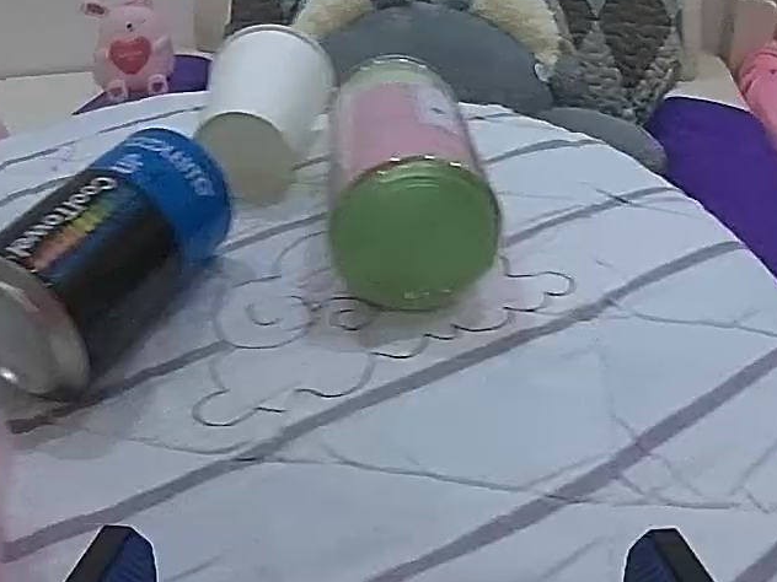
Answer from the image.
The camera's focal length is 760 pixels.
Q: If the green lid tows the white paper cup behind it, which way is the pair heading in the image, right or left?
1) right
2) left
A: 1) right
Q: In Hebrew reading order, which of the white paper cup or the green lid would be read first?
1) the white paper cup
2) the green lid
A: 2) the green lid
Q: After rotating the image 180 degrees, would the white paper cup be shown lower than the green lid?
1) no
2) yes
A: 2) yes
